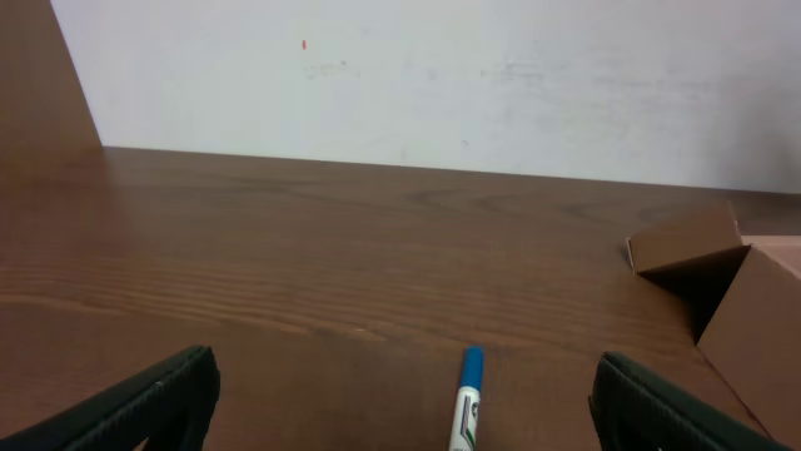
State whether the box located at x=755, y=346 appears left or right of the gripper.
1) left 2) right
2

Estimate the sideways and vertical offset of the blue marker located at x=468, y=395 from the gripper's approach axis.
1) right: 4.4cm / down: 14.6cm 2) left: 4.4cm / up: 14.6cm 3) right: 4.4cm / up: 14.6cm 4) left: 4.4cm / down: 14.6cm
1

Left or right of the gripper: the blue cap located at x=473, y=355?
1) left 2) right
2

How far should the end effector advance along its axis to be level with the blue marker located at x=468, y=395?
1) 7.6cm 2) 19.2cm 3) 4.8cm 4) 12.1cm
4

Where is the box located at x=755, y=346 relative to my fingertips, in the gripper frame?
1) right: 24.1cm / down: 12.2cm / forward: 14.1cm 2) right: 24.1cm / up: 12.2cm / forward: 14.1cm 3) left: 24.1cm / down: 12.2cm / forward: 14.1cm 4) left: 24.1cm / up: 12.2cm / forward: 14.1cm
1

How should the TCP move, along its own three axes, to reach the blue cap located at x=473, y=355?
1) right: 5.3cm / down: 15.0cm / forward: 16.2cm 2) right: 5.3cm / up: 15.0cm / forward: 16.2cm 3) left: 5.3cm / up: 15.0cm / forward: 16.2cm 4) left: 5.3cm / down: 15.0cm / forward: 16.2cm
1

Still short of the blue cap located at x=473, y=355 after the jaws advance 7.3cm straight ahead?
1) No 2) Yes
2

